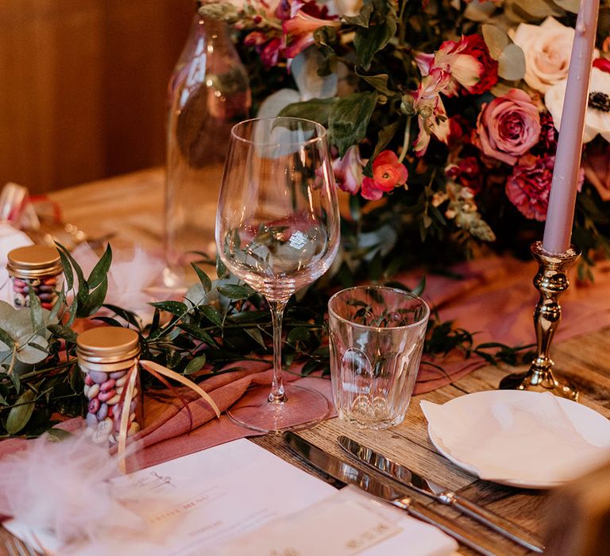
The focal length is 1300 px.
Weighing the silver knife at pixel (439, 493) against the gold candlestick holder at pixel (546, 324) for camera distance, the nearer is the silver knife.
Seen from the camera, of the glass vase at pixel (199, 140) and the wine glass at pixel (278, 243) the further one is the glass vase.
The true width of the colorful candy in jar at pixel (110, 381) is 3.6cm.
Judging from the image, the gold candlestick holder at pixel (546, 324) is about 10.3cm long.
